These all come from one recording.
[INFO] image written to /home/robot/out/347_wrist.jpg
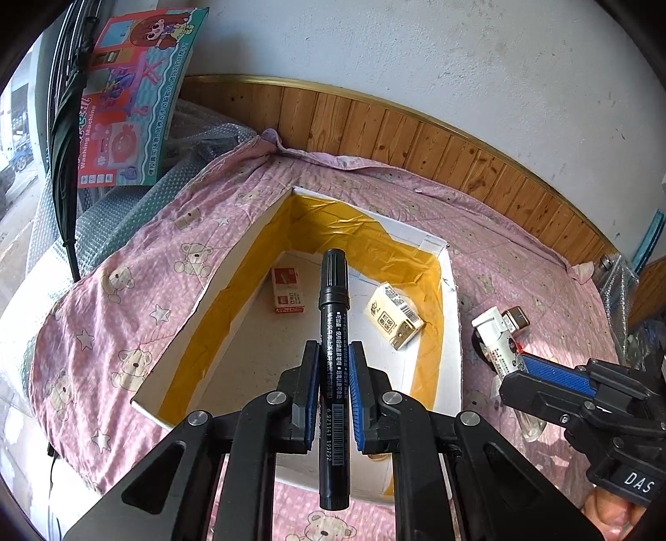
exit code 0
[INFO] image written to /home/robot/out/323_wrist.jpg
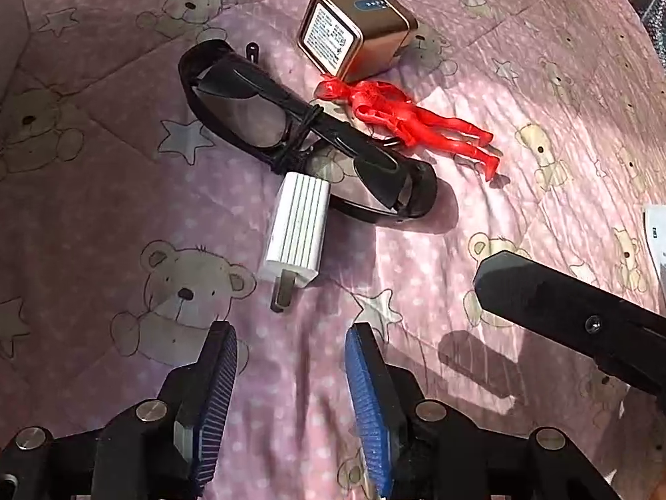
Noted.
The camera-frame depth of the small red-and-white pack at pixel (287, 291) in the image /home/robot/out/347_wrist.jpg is 337 mm.
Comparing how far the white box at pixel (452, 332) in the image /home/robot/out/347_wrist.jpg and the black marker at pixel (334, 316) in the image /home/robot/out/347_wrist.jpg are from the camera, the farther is the white box.
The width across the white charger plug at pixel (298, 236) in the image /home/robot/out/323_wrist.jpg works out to 22 mm.
